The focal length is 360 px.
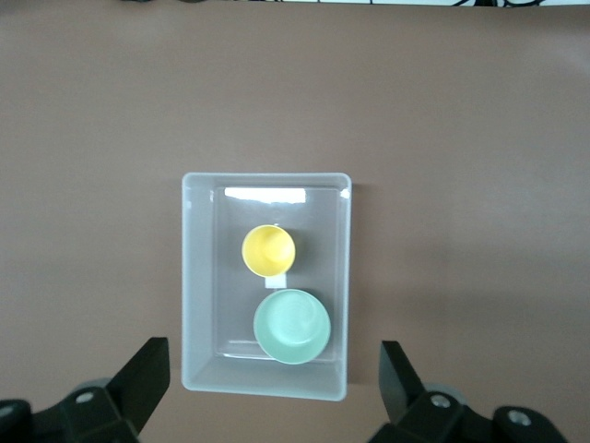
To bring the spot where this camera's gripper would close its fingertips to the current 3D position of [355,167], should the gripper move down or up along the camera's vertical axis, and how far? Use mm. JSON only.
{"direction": "up", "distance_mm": 157}

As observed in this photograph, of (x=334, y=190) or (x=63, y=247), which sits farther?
(x=63, y=247)

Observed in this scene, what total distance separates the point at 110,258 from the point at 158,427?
31.1 centimetres

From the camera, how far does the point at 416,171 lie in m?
0.575

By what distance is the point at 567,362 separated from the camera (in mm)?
556

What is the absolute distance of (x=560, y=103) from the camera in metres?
0.551

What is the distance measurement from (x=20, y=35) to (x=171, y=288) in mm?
532

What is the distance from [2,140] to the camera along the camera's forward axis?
2.131 ft

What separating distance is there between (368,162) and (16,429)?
54.7 cm

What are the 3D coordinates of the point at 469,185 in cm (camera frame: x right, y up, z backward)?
(27.4, 6.4, -56.7)

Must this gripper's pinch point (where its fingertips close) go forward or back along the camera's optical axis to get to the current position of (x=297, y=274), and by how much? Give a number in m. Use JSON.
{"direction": "forward", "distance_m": 0.436}

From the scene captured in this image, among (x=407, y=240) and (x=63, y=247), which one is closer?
(x=407, y=240)

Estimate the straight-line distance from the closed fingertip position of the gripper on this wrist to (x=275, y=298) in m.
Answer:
0.435

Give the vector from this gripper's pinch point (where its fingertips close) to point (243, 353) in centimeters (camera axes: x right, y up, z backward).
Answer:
(-8.2, -15.7, -44.8)

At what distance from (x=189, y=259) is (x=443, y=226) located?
0.400 metres

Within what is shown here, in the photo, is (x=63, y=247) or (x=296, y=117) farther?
(x=63, y=247)

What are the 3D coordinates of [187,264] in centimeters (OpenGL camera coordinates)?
(-16.2, -5.7, -52.3)

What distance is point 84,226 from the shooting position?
0.636 meters

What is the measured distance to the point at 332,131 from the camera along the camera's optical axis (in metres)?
0.588

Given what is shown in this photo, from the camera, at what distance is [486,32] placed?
56.1cm

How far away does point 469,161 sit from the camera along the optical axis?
56.6 centimetres

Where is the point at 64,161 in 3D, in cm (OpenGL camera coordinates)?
(-41.9, 11.4, -63.8)

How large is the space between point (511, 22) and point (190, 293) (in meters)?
0.649

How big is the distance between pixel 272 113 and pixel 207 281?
0.987 feet

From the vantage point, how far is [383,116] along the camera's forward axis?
1.900ft
